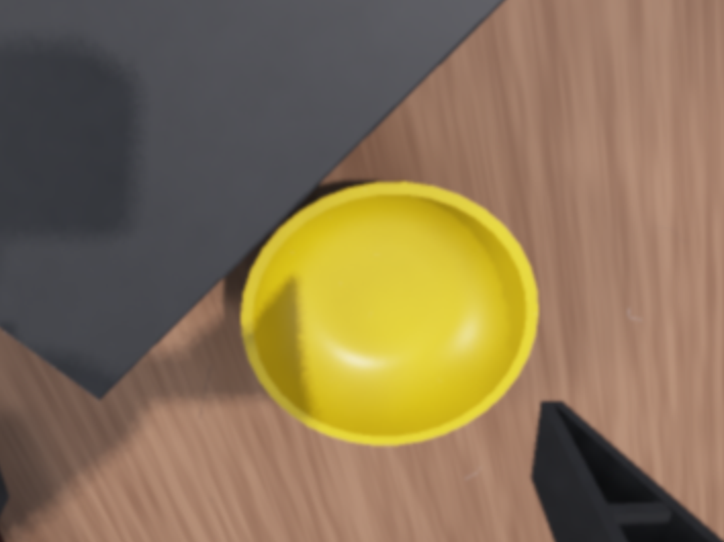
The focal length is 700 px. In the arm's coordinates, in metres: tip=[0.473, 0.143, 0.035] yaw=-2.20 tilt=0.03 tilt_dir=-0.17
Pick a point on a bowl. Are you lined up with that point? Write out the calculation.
Bowl: at (389, 313)
Spot straight below the gripper: (295, 221)
Gap right in the picture ≈ 0.026 m
Gap up in the picture ≈ -0.039 m
Picture right, in the arm's axes = (cos(yaw), sin(yaw)) = (cos(-2.20), sin(-2.20)) = (-0.589, -0.808)
Picture up, in the arm's axes = (-sin(yaw), cos(yaw)) = (0.808, -0.589)
Move = gap right × picture right + gap up × picture up = 0.026 × (-0.589, -0.808) + (-0.039) × (0.808, -0.589) = (-0.047, 0.002) m
Goal = tip + move = (0.473, 0.143) + (-0.047, 0.002) = (0.426, 0.145) m
Length of the move = √((-0.047)² + 0.002²) = 0.047 m
Lined up (within 0.02 m)? 0.047 ≥ 0.02, so no
